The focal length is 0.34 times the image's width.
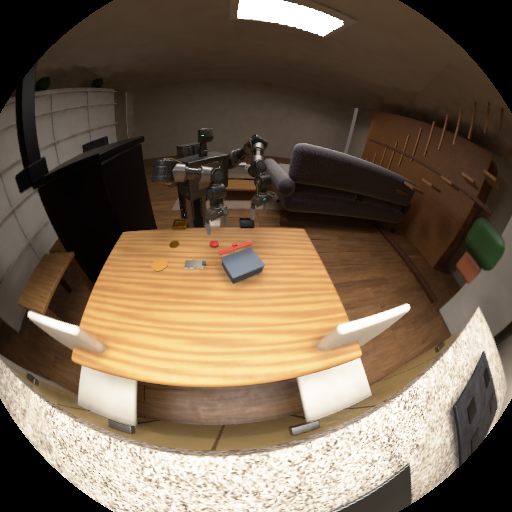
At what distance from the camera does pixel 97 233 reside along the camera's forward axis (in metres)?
1.040

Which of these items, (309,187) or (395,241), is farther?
(395,241)

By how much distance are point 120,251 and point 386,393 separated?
65.85 inches

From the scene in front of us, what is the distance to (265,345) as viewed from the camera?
0.602 m

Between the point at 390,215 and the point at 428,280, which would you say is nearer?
the point at 428,280

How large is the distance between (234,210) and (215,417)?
266.2 centimetres

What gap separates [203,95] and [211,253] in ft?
22.119

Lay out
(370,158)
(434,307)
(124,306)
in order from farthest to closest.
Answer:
1. (370,158)
2. (434,307)
3. (124,306)

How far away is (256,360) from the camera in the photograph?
21.90 inches

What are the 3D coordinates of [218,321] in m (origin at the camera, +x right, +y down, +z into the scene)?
(-0.148, 0.258, 0.653)

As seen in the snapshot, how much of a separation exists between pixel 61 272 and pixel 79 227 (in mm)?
418

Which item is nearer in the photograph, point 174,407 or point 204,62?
point 174,407

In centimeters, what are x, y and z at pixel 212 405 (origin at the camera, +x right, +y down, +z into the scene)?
(-30.7, 105.4, 90.4)

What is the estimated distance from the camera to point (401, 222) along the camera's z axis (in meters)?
3.160

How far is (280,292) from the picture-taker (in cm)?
78.9

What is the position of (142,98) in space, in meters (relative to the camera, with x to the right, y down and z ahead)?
(-4.174, -5.792, 3.640)

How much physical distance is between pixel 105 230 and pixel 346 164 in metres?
2.765

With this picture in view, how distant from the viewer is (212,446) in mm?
349

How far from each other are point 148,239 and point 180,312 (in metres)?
0.568

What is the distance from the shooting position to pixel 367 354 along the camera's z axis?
1.246 m

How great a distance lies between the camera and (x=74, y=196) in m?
0.768

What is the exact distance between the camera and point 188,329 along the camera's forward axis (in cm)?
60.9

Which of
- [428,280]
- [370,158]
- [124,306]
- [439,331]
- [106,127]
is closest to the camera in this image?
[124,306]
